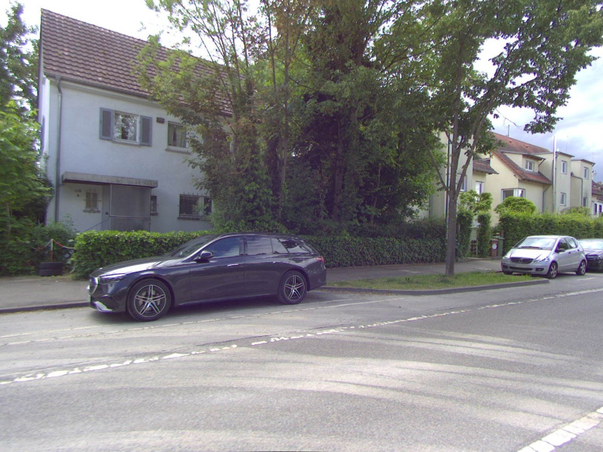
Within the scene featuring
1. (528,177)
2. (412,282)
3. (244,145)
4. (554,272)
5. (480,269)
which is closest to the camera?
(412,282)

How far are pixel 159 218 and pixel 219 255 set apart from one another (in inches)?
340

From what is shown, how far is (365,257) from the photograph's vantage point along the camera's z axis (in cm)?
1521

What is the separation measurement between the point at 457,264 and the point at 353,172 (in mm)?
5954

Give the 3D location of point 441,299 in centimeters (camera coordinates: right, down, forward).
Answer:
(314, 159, 846)

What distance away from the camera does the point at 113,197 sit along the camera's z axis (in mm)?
13561

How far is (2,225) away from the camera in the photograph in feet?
35.4

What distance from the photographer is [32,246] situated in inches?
439

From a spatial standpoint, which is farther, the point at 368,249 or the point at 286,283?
the point at 368,249

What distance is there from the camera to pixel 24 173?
10.7 meters

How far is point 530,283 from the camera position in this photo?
1148cm

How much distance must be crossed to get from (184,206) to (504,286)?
46.7 ft

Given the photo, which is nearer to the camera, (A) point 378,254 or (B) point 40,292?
(B) point 40,292

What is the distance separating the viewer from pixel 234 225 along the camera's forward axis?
38.9 ft

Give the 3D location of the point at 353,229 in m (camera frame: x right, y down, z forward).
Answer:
(2.09, 0.14, 15.01)

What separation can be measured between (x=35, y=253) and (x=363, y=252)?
11403mm

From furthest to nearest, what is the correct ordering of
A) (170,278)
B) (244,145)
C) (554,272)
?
(554,272)
(244,145)
(170,278)

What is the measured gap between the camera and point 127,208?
46.2 ft

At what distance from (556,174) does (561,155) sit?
194cm

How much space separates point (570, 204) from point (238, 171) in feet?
99.3

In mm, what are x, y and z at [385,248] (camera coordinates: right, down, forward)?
(3557, 921, 15855)

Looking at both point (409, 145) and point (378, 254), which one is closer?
point (409, 145)

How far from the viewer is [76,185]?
13.8 m
